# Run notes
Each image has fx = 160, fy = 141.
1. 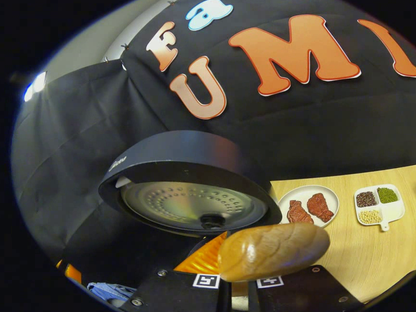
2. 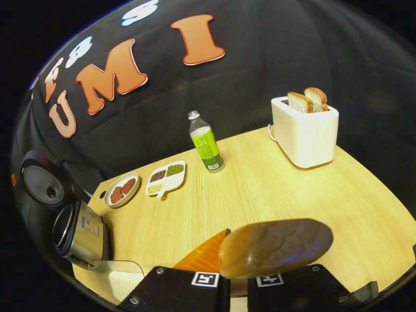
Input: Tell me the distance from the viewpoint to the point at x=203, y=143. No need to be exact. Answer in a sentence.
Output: The image puts the point at x=203, y=143 at a depth of 16 inches.
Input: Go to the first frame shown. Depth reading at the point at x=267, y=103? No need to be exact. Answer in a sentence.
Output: Seen from the camera, the point at x=267, y=103 lies at a depth of 19 inches.
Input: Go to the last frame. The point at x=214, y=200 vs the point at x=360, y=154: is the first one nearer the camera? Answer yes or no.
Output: Yes
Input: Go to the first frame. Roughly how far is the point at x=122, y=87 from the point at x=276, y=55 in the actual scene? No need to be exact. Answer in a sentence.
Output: distance from the point at x=122, y=87 to the point at x=276, y=55 is roughly 39 inches
